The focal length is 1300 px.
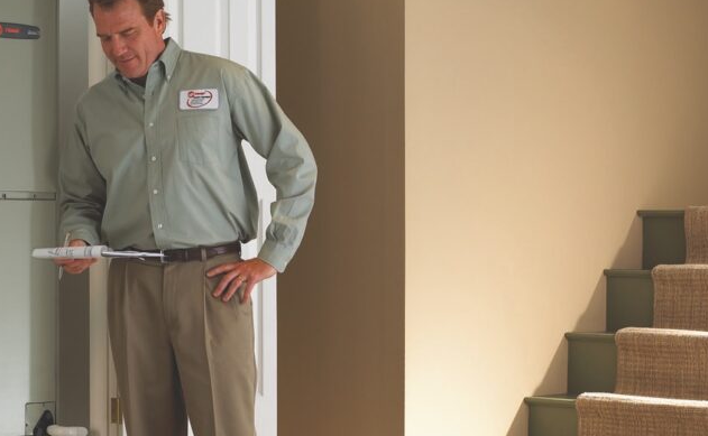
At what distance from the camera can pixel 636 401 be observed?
4421 millimetres

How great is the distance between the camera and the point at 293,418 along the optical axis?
15.2 feet

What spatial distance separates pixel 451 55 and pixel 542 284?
0.98 m

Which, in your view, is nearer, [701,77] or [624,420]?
[624,420]

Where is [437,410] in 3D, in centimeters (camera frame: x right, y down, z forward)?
(28, 65, 438)

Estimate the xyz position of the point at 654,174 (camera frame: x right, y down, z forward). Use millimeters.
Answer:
(1227, -180, 5347)

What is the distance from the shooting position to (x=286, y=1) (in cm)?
461

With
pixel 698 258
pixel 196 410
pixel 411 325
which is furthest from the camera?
pixel 698 258

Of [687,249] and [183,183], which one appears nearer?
[183,183]

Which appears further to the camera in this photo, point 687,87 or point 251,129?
point 687,87

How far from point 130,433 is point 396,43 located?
1597mm

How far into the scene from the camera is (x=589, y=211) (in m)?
5.03

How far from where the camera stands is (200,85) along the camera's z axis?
3.39 m

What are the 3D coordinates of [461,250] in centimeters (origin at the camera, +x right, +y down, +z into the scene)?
(37, 11, 445)

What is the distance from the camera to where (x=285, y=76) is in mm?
4633

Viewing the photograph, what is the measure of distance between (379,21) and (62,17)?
1.16 metres

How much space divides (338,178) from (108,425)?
3.70 feet

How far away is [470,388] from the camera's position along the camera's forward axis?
4506 millimetres

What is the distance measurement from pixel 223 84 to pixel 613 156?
2190mm

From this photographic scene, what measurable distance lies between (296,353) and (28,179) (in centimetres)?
114

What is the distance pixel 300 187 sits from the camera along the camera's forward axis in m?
3.38

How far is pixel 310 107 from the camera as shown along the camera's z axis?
4.54 metres

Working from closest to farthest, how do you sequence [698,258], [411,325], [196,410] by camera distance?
[196,410] < [411,325] < [698,258]
